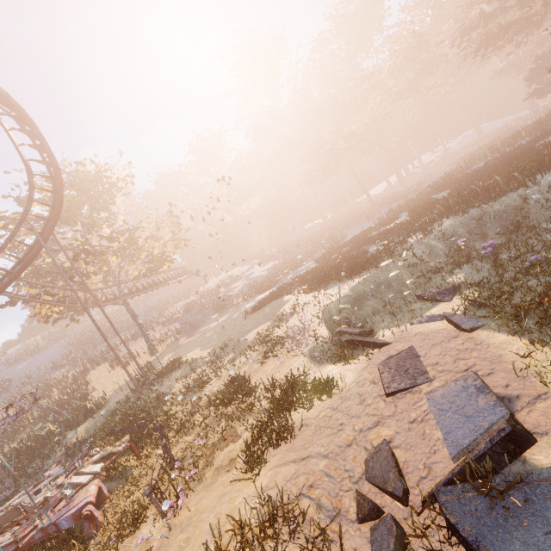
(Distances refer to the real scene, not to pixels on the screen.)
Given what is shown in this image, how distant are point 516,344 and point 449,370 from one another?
1.39m

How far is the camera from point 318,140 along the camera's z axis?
48.0 metres

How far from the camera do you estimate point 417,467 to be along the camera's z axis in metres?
4.54

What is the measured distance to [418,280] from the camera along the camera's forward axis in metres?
11.3

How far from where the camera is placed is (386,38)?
6400 centimetres

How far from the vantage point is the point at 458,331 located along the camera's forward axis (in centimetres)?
724

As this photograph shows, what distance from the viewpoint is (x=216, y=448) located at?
779 cm

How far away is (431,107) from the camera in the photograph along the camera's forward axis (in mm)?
66250

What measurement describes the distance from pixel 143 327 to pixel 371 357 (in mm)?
26003

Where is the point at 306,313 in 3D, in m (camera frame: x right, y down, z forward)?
(1.48, 1.86, 13.38)

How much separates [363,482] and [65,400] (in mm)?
31173

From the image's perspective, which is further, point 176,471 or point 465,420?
point 176,471

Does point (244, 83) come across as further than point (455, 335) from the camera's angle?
Yes

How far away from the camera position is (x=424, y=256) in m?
12.5

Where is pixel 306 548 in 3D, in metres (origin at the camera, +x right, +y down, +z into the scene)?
(0.46, 3.98, 4.01)

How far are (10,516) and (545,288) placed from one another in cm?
1730

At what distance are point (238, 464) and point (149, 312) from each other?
1989 inches

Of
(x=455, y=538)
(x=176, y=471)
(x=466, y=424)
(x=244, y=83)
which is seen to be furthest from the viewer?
(x=244, y=83)

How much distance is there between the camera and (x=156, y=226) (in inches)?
1121

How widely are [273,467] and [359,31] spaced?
64.2 m

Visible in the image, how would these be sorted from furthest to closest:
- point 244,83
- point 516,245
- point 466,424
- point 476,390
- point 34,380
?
point 244,83 > point 34,380 > point 516,245 > point 476,390 > point 466,424

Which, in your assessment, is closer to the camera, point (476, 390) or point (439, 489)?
point (439, 489)

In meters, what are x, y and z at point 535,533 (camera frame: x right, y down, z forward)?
(2.80, 2.77, 2.96)
